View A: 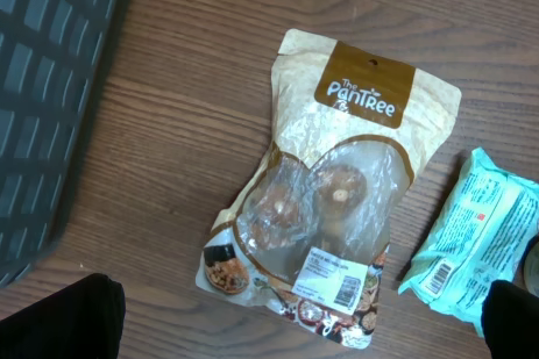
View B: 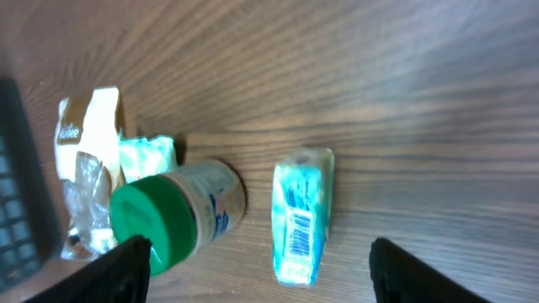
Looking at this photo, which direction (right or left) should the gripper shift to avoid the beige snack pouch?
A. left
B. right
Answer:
B. right
